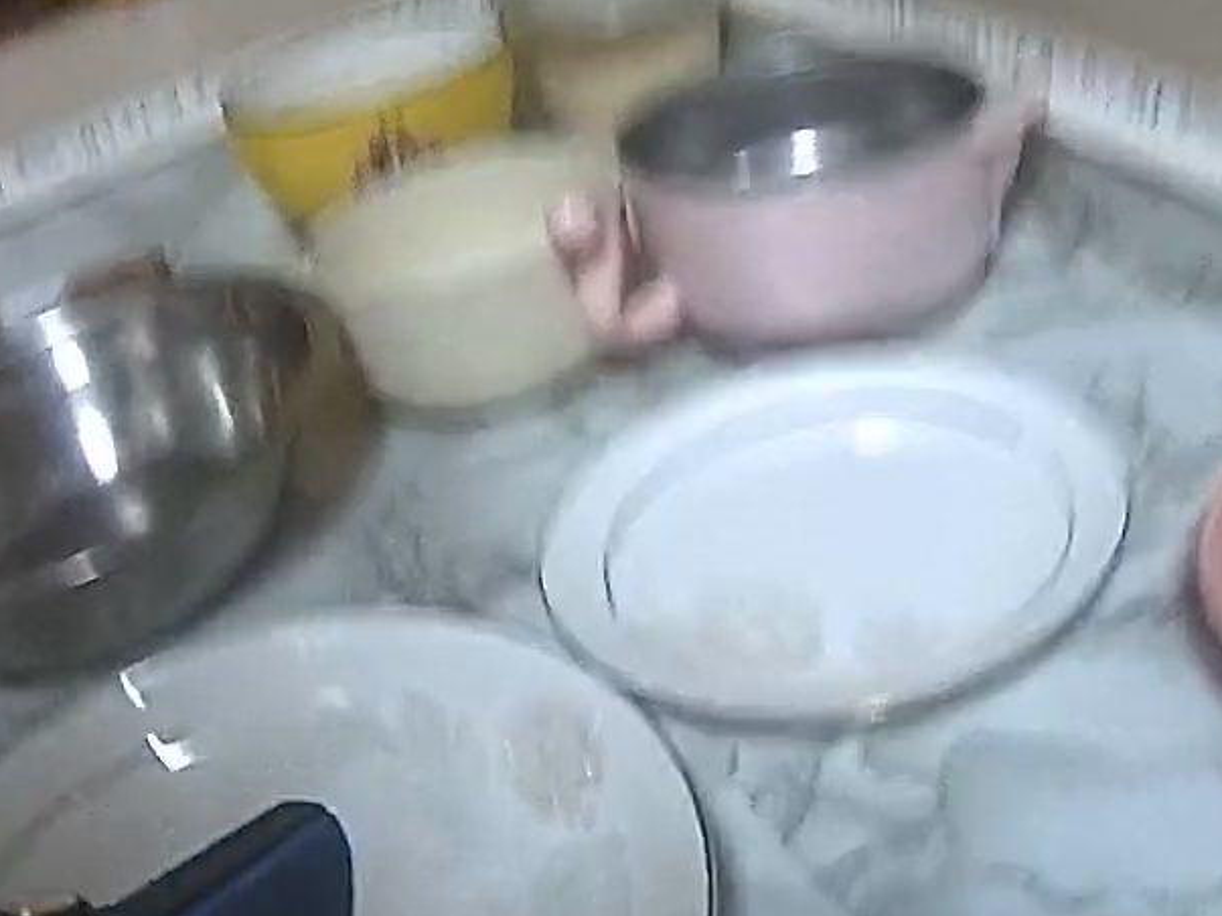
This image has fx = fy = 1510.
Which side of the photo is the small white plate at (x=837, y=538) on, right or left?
right
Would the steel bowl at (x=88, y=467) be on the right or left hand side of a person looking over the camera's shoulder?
left
